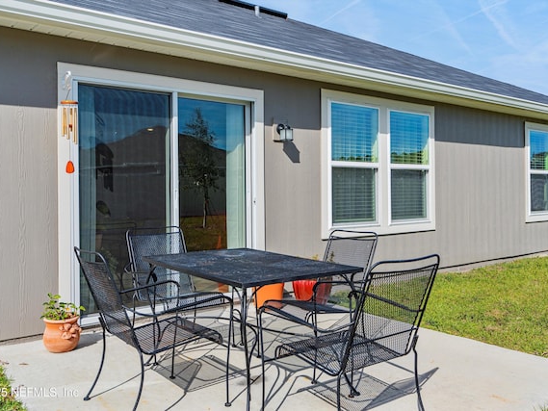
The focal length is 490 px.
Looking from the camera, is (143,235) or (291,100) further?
(291,100)

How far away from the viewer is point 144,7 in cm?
532

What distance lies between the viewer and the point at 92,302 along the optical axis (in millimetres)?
4196

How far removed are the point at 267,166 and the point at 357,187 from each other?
1452mm

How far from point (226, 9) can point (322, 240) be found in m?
4.16

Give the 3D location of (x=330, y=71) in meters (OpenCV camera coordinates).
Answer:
(0.62, -1.47, 5.39)

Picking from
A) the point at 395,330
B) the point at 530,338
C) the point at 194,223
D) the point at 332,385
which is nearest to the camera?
the point at 395,330

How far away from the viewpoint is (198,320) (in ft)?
14.8

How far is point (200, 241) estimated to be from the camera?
4.90 m

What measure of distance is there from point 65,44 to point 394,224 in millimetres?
4396

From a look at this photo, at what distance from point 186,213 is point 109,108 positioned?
119 cm

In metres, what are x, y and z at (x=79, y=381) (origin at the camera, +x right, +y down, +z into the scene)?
(-1.22, 1.10, 3.10)

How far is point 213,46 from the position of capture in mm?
4433

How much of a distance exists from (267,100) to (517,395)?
11.9 feet

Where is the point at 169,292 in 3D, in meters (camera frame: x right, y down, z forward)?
(-0.95, 0.79, 4.52)

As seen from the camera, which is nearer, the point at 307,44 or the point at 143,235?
the point at 143,235

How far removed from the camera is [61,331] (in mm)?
3600

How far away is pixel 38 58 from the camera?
3932 mm

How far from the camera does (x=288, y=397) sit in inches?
112

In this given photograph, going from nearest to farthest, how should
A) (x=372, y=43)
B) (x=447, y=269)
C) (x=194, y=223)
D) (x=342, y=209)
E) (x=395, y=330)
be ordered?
1. (x=395, y=330)
2. (x=194, y=223)
3. (x=342, y=209)
4. (x=447, y=269)
5. (x=372, y=43)

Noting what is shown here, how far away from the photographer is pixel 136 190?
443cm

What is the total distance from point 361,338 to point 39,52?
10.9ft

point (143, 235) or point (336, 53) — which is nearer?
point (143, 235)
